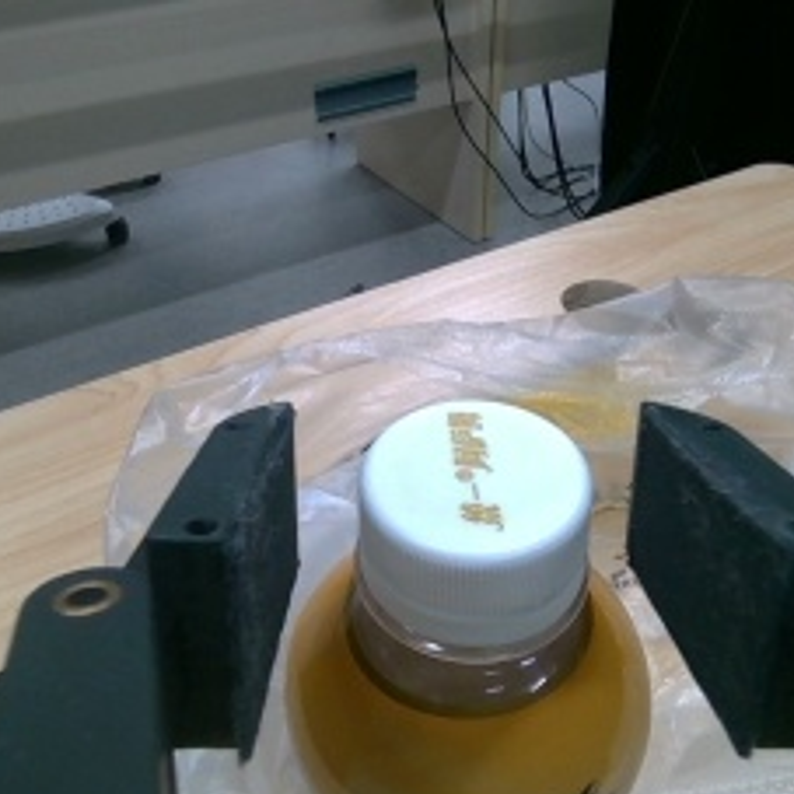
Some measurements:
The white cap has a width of 0.03 m.
